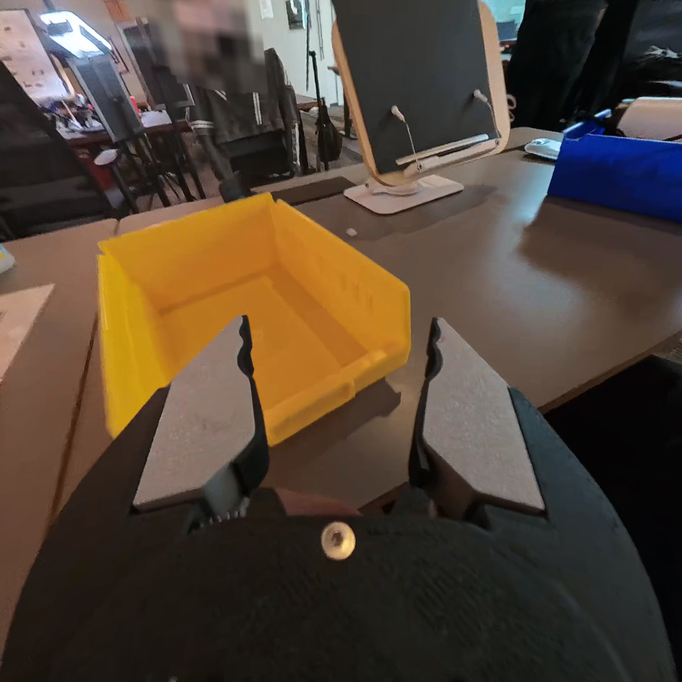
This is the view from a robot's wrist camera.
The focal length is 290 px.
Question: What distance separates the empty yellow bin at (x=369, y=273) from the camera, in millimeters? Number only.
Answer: 255

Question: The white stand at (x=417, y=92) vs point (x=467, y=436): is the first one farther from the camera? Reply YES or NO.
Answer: YES

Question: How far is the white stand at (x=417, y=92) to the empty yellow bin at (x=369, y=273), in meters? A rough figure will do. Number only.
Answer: 0.40

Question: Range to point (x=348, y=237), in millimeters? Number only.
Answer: 507

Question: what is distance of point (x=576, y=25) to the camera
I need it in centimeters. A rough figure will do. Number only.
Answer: 138

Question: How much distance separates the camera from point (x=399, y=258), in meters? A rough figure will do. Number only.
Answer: 0.45

